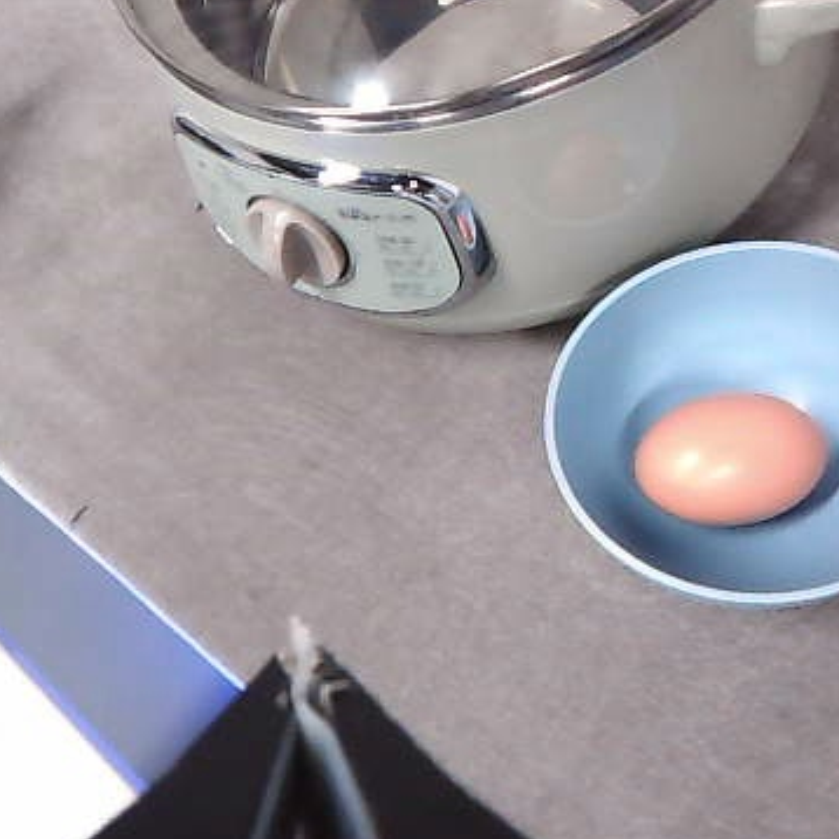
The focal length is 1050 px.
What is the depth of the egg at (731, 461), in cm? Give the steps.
Actual span ~ 4.4 cm
Opposite edges: (731, 392), (731, 526)
Apparent span = 526 - 392 = 134 px
Distance = focal length * actual span / apparent span = 1050 * 4.4 / 134 = 34.5 cm
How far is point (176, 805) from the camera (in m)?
0.091
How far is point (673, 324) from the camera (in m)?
0.364
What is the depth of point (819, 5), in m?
0.294
